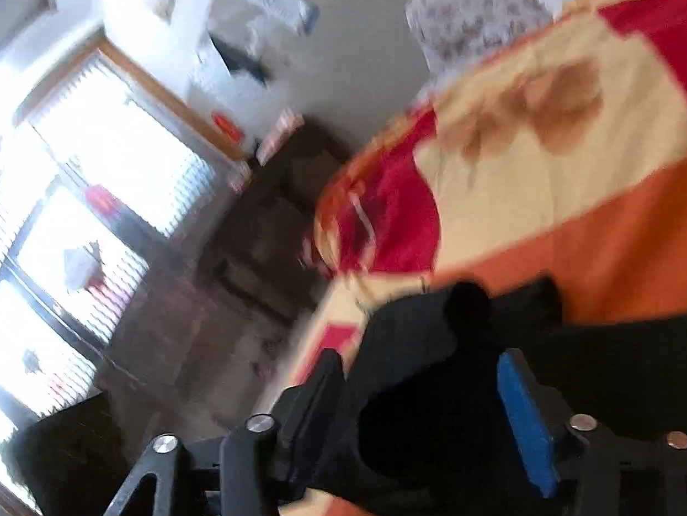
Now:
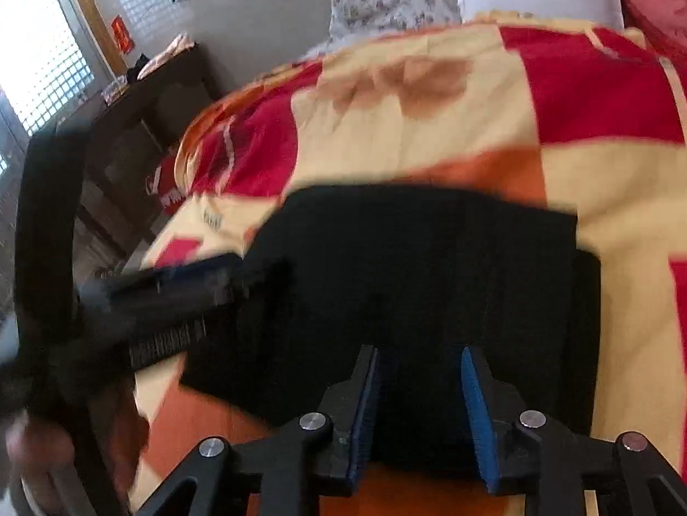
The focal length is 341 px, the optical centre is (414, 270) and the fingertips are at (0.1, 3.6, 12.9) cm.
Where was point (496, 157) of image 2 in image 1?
[669, 179]
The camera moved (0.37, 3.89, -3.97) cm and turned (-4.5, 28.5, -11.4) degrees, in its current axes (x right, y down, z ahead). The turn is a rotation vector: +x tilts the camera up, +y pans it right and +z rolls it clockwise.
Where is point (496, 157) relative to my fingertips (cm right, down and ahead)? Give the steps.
In image 1: (669, 179)
Lens distortion: too large to triangulate
Depth ≈ 23.1 cm
Right of the camera ≈ 5.9 cm
Down from the camera ≈ -8.1 cm
Offset = (right, down, depth) - fingertips = (5.9, -8.1, 23.1) - (0.1, 3.6, 12.9) = (5.8, -11.7, 10.2) cm
Between the fingers? no
